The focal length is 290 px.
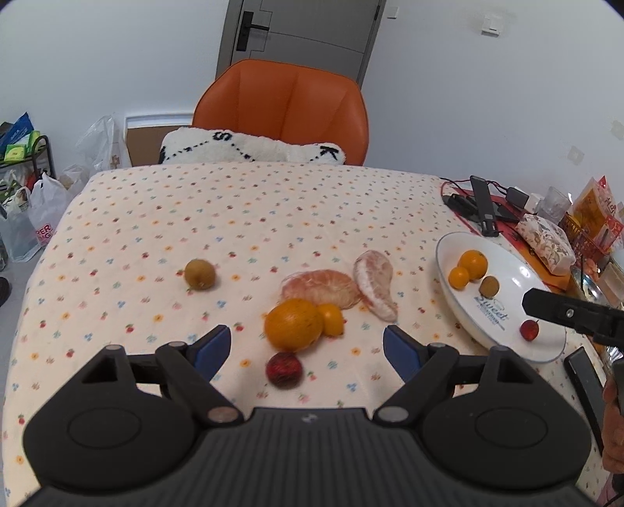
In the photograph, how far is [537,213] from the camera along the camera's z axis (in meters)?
0.575

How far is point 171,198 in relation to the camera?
0.334 meters

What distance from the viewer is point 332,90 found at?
0.697 metres

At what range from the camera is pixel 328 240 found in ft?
1.102

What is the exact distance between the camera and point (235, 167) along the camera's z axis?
433 mm

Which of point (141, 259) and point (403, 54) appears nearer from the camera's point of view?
point (141, 259)

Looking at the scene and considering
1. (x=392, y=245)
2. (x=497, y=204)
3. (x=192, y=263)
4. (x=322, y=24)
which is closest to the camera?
(x=192, y=263)

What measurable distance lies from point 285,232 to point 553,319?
0.276 meters

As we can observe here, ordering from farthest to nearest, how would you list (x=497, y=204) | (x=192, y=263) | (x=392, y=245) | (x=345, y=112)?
(x=345, y=112) > (x=497, y=204) > (x=392, y=245) > (x=192, y=263)

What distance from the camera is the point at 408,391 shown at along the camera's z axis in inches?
2.74

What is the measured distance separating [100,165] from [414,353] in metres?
1.529

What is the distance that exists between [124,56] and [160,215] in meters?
1.417

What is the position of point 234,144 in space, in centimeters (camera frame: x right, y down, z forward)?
(-18.2, -28.8, 66.1)

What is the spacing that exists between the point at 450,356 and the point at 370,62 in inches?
73.96

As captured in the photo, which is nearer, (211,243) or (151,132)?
(211,243)

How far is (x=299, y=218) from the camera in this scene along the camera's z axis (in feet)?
1.165

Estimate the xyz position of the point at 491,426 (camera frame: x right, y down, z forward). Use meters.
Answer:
(0.041, 0.037, 0.048)

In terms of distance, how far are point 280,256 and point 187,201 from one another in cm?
14.8

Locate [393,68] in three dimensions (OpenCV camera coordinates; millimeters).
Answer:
(464, -1062, 1295)

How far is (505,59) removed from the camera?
28.14 inches

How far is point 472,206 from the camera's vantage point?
0.490 m

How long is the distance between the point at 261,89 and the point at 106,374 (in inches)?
31.89

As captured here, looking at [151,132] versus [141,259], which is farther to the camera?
[151,132]
